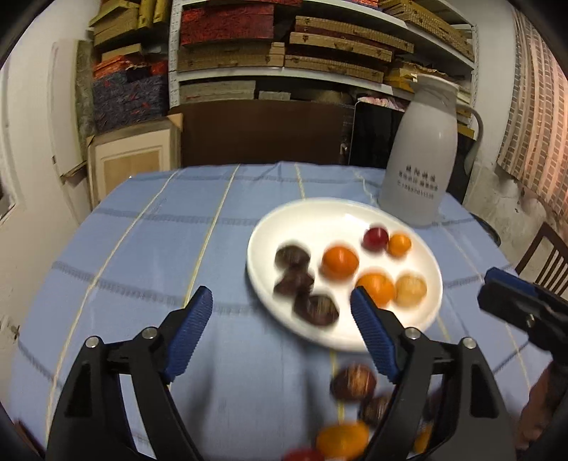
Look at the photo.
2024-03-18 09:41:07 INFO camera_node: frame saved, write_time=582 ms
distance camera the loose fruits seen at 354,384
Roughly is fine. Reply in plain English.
It's about 14 centimetres away.
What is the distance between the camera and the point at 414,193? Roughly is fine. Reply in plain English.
Approximately 35 centimetres.
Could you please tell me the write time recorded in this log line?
The write time recorded is 582 ms.
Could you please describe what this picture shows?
A black gripper is held over a cloth-covered table with a white oval dish of round, fruit-like items, more of them loose on the cloth, a tall pale jug, and shelves of boxes and cases behind.
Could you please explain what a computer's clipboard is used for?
It temporarily holds copied or cut data so that it can be pasted elsewhere.
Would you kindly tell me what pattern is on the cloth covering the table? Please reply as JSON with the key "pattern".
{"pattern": "stripes"}
